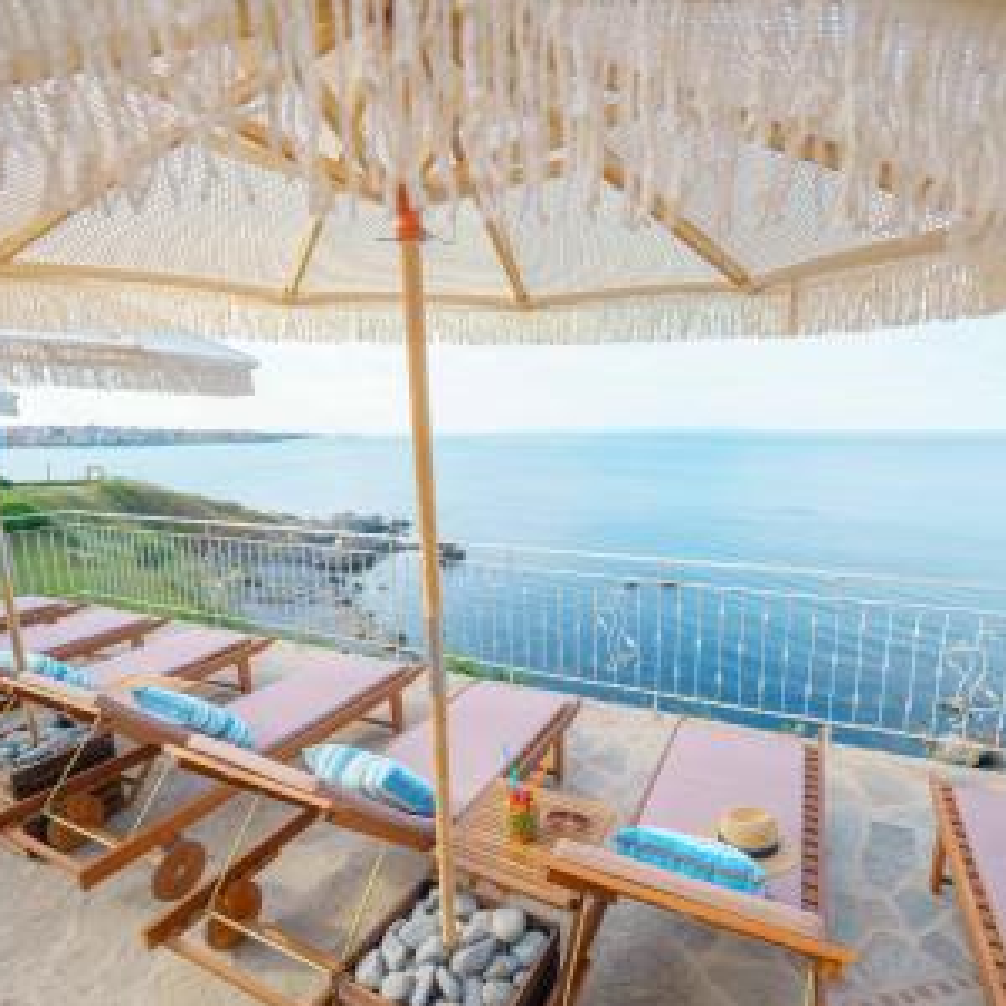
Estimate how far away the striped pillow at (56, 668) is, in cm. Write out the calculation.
Opposite edges: (26, 659), (94, 683)
Actual span ≈ 36.9 cm
Span in pixels = sqrt((94 - 26)^2 + (683 - 659)^2) = 72 px
Focal length ≈ 610 px
Distance = focal length * actual span / span in pixels = 610 * 36.9 / 72 = 312.6 cm
